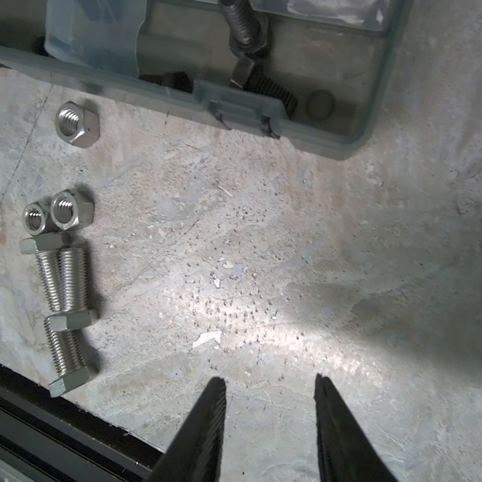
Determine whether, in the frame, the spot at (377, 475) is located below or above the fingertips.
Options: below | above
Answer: below
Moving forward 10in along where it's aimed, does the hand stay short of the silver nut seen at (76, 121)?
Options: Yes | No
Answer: No
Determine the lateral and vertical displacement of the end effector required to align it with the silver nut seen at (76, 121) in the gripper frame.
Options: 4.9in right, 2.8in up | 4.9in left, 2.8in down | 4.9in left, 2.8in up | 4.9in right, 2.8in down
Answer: 4.9in left, 2.8in up
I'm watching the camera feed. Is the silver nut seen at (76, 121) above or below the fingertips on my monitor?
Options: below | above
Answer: above
